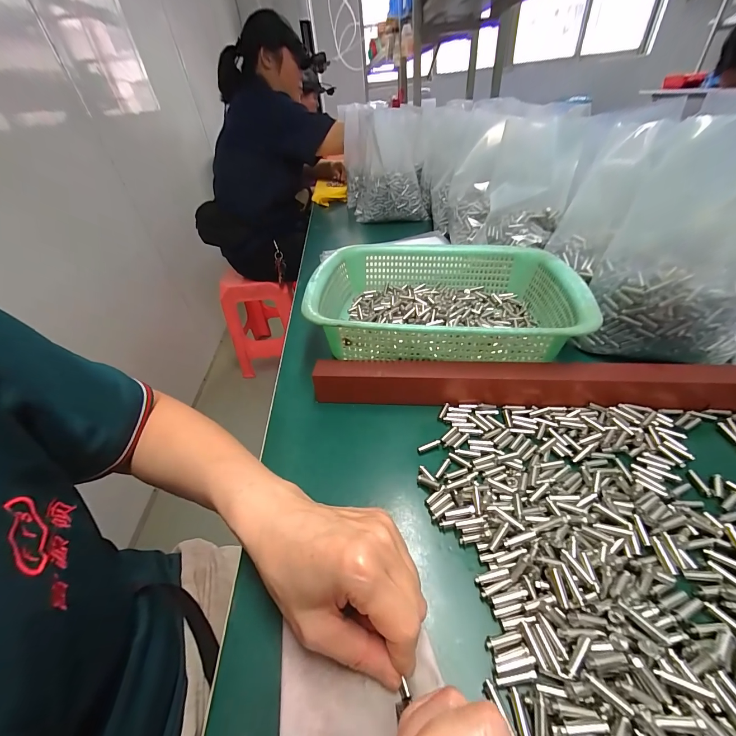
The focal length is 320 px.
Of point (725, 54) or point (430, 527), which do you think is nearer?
point (430, 527)

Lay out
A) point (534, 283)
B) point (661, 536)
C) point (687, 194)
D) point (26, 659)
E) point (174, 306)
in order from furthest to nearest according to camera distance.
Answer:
point (174, 306) > point (534, 283) > point (687, 194) > point (661, 536) > point (26, 659)

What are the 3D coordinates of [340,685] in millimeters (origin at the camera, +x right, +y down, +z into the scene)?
(-14, 167, 170)

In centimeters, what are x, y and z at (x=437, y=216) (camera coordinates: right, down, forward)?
(15.5, -34.1, 72.7)

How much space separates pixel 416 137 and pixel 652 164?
0.68 m

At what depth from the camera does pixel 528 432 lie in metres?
0.29

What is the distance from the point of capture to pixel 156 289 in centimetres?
140.2

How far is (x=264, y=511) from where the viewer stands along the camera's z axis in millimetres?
200

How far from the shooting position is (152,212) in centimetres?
135.1

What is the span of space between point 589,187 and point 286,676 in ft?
1.85

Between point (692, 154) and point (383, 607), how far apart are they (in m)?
0.39

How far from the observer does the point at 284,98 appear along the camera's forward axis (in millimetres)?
957

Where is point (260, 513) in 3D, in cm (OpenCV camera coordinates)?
(-6.6, 9.0, 19.9)

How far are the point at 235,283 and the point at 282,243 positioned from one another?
260 mm

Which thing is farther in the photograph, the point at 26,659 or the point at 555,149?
the point at 555,149

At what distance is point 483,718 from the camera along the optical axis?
0.10 meters

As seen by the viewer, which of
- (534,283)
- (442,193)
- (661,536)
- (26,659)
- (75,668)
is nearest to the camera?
(26,659)

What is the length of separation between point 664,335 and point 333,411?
33.5 centimetres

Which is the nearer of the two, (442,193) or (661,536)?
(661,536)

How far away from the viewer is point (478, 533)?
0.22 meters

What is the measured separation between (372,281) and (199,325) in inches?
49.34

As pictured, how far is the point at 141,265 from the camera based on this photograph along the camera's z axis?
1371 millimetres

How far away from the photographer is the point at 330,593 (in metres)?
0.16
